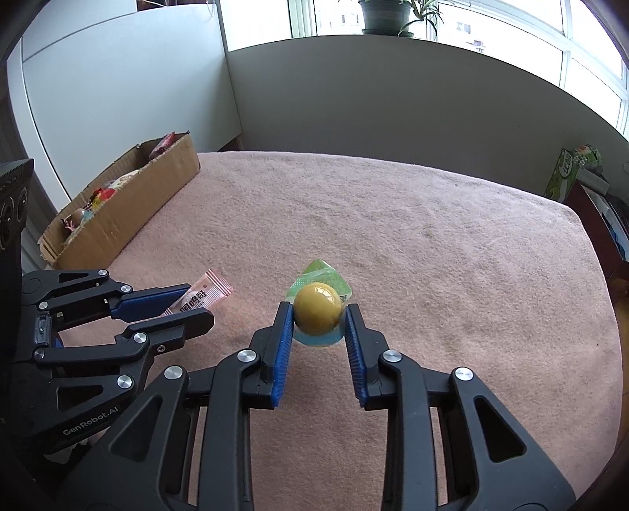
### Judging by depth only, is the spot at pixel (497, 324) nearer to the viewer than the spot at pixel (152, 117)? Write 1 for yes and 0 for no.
1

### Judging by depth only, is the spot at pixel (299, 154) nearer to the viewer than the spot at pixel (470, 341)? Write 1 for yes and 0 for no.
0

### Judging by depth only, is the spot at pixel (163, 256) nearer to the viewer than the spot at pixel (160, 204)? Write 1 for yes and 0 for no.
1

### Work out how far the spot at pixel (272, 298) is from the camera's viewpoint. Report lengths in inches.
around 6.7 inches

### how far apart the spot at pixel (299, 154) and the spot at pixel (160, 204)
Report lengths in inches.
around 7.8 inches

